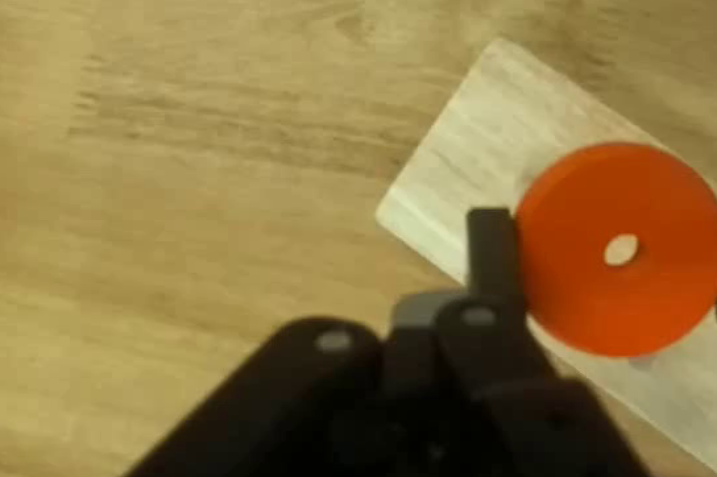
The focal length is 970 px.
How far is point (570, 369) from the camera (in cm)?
22.3
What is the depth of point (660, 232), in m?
0.164
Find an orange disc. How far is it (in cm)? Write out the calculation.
Position in the image: (617, 293)
Edge pixels: (613, 142), (634, 356)
Span in the image = sqrt((634 - 613)^2 + (356 - 142)^2) = 215 px
True span ≈ 3.8 cm
Depth = focal length * true span / span in the image = 970 * 3.8 / 215 = 17.1 cm
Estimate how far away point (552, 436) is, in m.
0.094
